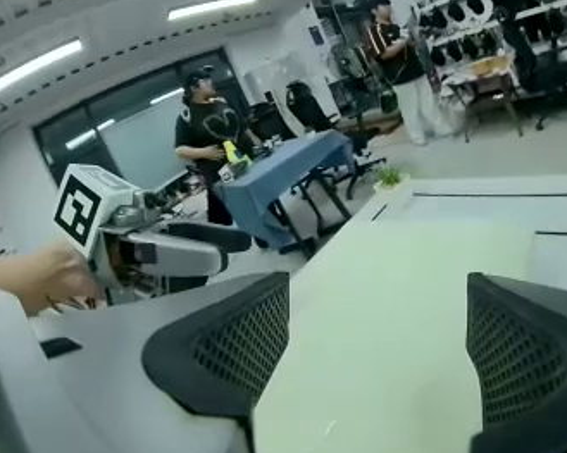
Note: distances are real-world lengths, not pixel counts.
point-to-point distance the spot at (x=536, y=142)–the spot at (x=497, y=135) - 0.45 m
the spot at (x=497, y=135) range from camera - 1.68 m
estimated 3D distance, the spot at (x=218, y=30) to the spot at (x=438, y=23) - 3.74 m
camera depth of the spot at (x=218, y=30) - 3.86 m
